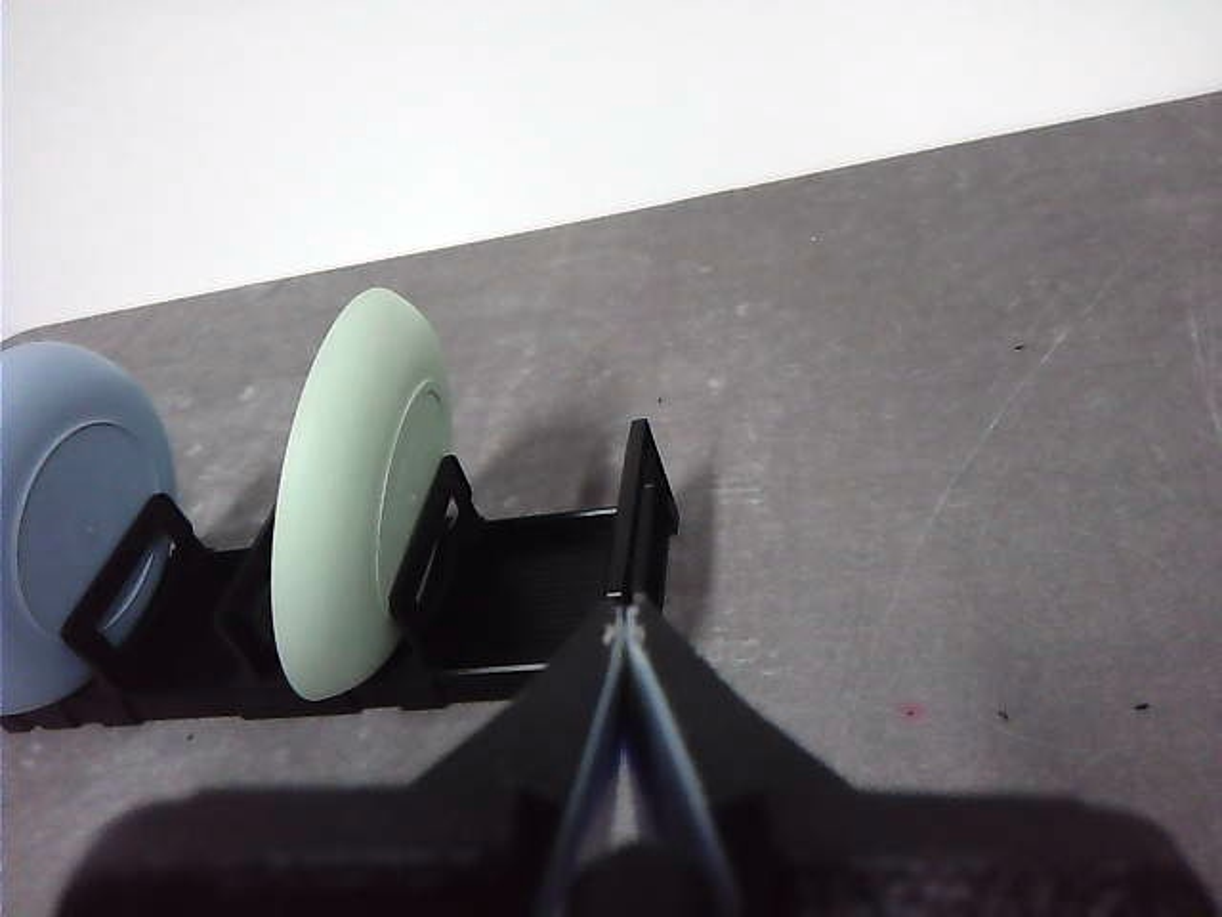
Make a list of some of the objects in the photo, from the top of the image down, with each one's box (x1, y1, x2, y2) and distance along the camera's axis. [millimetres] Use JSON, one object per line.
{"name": "light green plate", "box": [271, 288, 451, 699], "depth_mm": 350}
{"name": "blue plate", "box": [0, 342, 174, 714], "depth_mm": 450}
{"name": "black dish rack", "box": [0, 418, 678, 732], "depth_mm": 480}

